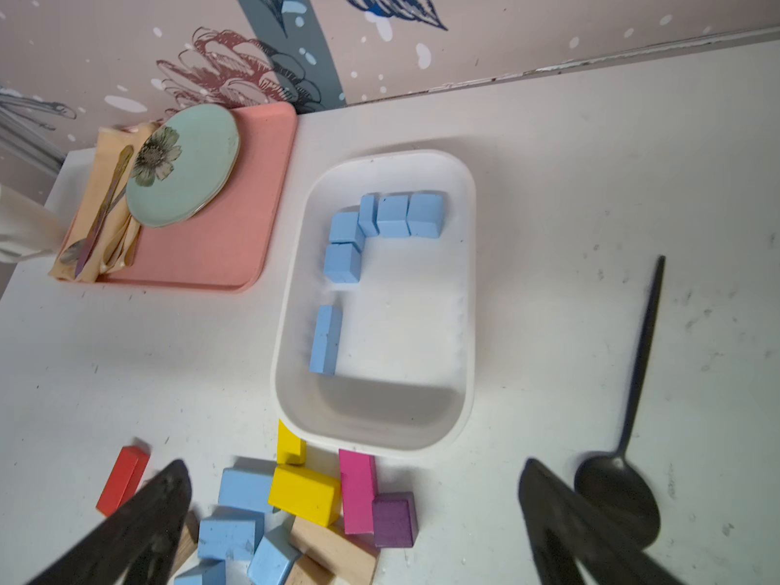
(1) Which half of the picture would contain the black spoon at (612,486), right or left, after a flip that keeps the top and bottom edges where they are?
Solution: Left
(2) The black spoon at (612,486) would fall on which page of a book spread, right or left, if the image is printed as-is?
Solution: Right
